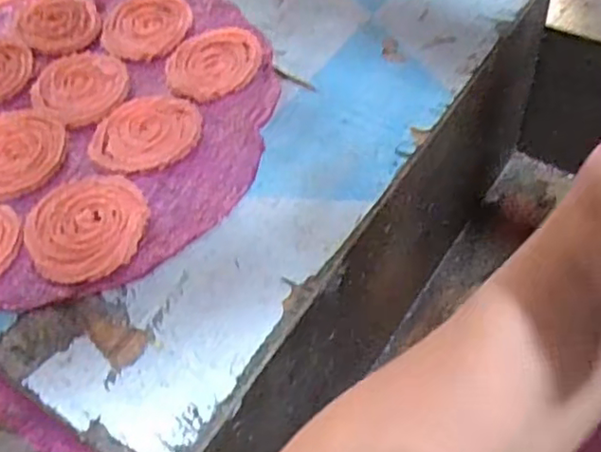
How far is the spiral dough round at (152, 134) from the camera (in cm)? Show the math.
Edges: (89, 144), (202, 127)
Actual size ≈ 8.8 cm
Size in pixels = √((202 − 89)² + (144 − 127)²) = 114 px
Focal length ≈ 620 px
Depth = focal length × actual size / size in pixels = 620 × 8.8 / 114 = 47.9 cm
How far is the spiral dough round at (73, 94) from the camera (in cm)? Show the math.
Edges: (30, 89), (129, 89)
Actual size ≈ 8.2 cm
Size in pixels = 129 − 30 = 99 px
Depth = focal length × actual size / size in pixels = 620 × 8.2 / 99 = 51.4 cm
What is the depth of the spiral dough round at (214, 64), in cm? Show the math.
Edges: (166, 83), (261, 45)
Actual size ≈ 8.5 cm
Size in pixels = √((261 − 166)² + (83 − 45)²) = 102 px
Depth = focal length × actual size / size in pixels = 620 × 8.5 / 102 = 51.7 cm
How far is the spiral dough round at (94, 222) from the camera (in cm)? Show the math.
Edges: (23, 229), (144, 229)
Actual size ≈ 8.4 cm
Size in pixels = 144 − 23 = 121 px
Depth = focal length × actual size / size in pixels = 620 × 8.4 / 121 = 43.0 cm
